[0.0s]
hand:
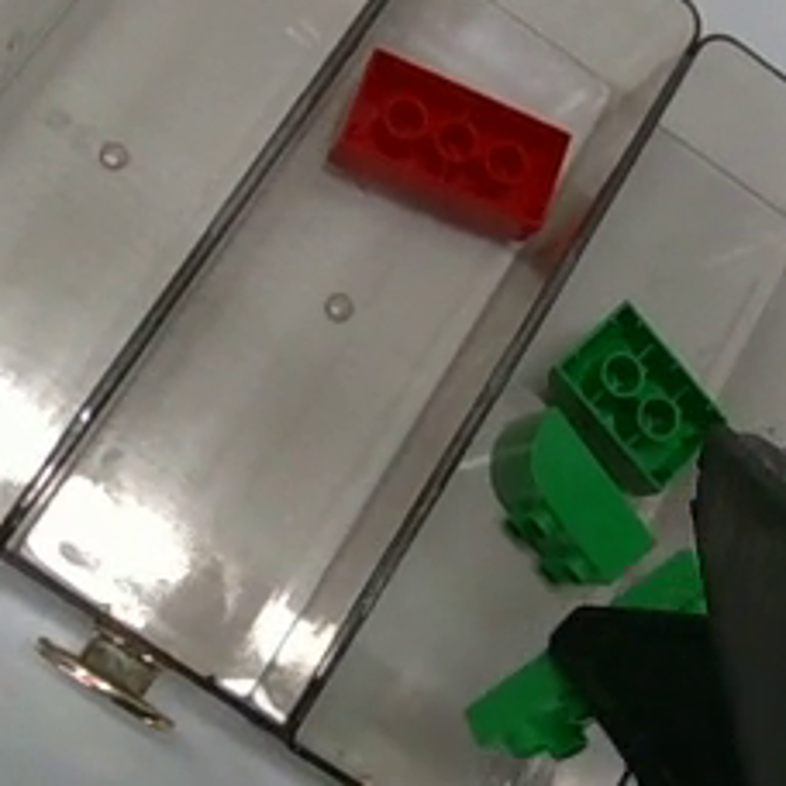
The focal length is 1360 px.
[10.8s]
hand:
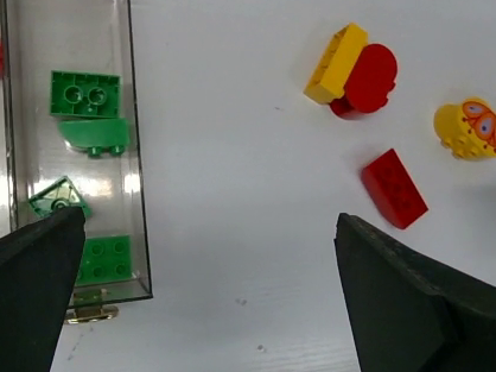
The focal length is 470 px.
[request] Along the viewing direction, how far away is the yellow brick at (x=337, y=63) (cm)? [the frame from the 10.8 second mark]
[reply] 37.8
